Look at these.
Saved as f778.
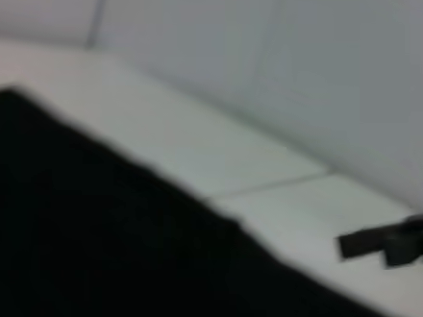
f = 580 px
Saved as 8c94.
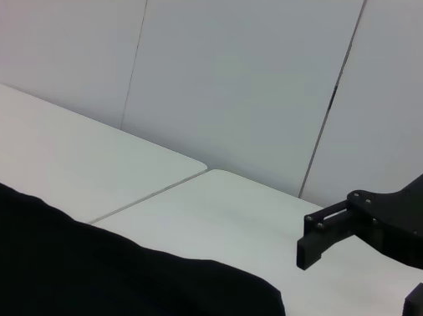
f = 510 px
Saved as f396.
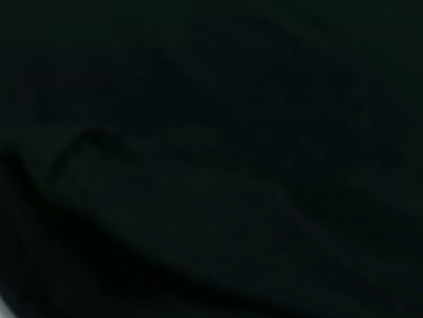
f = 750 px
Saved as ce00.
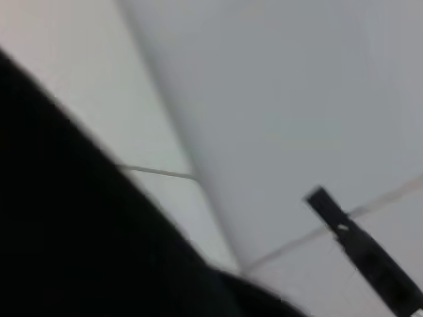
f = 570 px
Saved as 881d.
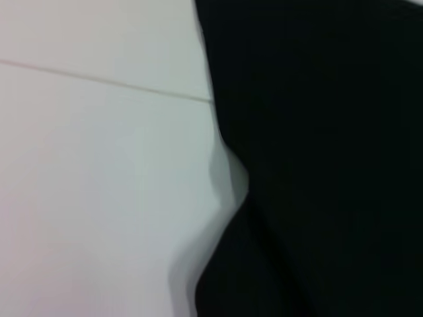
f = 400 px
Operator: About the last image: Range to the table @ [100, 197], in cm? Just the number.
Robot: 25.9
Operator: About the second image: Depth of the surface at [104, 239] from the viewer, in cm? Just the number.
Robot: 51.5
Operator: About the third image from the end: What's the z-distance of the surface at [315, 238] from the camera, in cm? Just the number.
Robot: 28.7
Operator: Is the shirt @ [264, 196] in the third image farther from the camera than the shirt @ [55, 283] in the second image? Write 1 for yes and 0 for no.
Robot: 0
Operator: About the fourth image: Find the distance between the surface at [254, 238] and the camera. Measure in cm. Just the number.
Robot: 78.9
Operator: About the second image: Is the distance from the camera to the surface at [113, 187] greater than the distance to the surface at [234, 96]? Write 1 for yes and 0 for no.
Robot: 0
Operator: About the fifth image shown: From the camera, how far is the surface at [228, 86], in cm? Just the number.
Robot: 36.3
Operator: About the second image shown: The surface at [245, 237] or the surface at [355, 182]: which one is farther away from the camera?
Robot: surface at [355, 182]
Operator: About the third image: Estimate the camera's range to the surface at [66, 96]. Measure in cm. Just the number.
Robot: 30.8
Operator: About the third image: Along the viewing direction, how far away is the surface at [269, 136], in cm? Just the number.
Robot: 33.7
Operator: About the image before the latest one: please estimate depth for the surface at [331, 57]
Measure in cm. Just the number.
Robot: 75.6
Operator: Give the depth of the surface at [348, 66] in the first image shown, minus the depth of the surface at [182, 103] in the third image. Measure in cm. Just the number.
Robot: 56.9
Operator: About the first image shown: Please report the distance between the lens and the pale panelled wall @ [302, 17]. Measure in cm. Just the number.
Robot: 93.5
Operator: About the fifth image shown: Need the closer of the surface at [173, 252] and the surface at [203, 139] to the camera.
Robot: surface at [173, 252]
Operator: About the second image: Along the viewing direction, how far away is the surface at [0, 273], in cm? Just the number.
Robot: 44.5
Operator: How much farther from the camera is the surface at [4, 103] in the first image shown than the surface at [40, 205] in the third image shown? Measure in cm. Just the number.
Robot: 44.1
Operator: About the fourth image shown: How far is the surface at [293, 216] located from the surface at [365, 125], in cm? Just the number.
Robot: 15.2
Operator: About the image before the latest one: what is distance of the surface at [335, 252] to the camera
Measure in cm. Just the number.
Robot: 74.5
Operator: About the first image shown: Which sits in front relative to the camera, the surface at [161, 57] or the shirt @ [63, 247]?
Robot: shirt @ [63, 247]
